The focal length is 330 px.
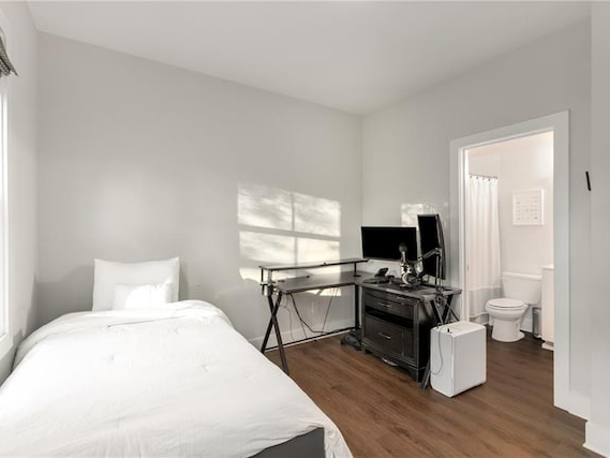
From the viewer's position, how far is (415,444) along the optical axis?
6.53ft

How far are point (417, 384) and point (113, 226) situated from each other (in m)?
2.86

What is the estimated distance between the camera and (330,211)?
159 inches

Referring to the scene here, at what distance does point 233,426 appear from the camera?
3.77ft

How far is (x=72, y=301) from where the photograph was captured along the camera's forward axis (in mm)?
2581

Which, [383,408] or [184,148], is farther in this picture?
[184,148]

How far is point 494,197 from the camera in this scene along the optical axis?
14.4ft

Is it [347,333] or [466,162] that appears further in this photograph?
[347,333]

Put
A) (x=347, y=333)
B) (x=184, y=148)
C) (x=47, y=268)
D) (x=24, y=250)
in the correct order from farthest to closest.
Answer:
(x=347, y=333), (x=184, y=148), (x=47, y=268), (x=24, y=250)

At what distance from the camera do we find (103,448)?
1020 millimetres

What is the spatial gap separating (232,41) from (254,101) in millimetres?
881

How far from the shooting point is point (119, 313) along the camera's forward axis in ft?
7.45

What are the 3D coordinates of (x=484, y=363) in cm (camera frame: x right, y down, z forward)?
(149, 111, 272)

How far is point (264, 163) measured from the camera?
11.6ft

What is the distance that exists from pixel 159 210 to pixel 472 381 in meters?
3.00

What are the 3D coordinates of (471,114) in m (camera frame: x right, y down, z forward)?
(1.53, -1.05, 3.01)

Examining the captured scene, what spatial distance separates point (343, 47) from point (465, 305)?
8.46 ft

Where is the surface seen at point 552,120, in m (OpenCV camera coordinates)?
(1.85, -0.81, 2.44)

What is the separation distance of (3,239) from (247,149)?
2147mm

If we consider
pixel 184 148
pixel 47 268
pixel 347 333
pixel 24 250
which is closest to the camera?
pixel 24 250

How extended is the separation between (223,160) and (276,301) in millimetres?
1492

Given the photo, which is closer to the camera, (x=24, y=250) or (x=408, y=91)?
(x=24, y=250)

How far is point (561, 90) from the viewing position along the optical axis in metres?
2.40
